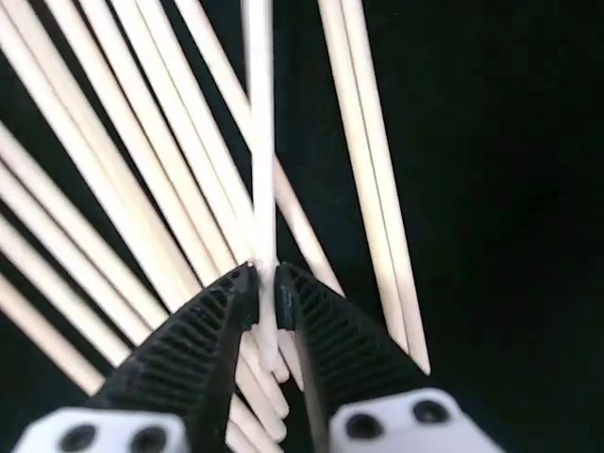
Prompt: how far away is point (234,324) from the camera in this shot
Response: Roughly 109 mm.

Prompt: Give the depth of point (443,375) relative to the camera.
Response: Roughly 146 mm from the viewpoint.

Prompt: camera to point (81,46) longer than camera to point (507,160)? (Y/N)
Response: N

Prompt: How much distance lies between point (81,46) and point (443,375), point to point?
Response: About 148 mm apart.

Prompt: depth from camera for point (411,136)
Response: 129 mm or so.

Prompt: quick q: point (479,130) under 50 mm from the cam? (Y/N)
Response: N

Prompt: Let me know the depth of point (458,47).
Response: I'd say 125 mm.

